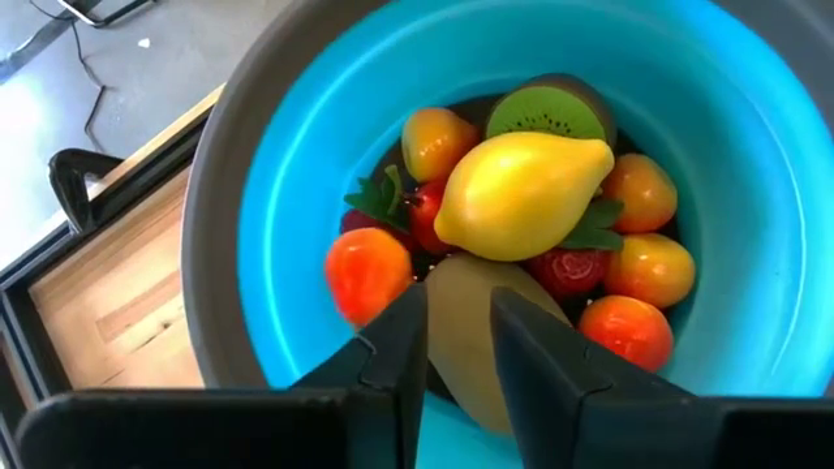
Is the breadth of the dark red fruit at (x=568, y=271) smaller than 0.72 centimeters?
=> no
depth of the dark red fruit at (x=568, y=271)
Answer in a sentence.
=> In camera coordinates, the dark red fruit at (x=568, y=271) has a depth of 15.5 centimeters.
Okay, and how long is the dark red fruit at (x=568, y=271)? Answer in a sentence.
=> At its longest, the dark red fruit at (x=568, y=271) measures roughly 2.8 centimeters.
